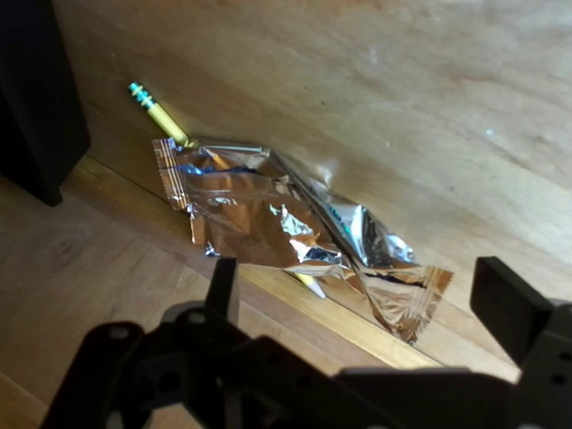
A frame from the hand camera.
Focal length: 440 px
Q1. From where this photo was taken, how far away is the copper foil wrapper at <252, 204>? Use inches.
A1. about 9.3 inches

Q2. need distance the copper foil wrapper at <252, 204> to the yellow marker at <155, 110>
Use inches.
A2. about 2.8 inches

